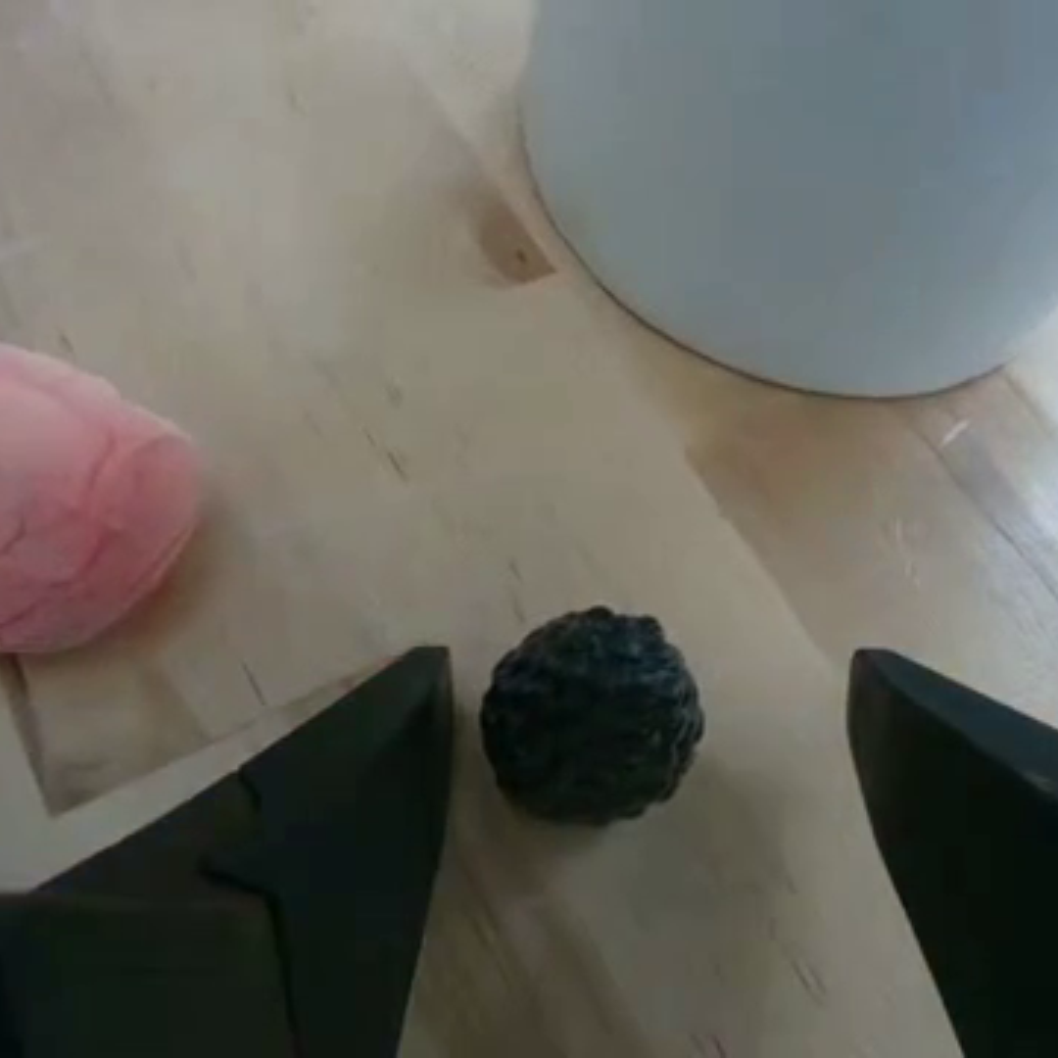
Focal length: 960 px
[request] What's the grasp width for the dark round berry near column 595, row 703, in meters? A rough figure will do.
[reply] About 0.02 meters across.
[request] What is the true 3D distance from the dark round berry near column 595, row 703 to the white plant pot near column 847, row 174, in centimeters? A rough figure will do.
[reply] Roughly 7 centimeters in a straight line.
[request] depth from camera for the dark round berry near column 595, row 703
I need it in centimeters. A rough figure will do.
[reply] Around 10 centimeters.
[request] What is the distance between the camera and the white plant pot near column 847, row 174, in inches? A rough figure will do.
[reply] About 4 inches.
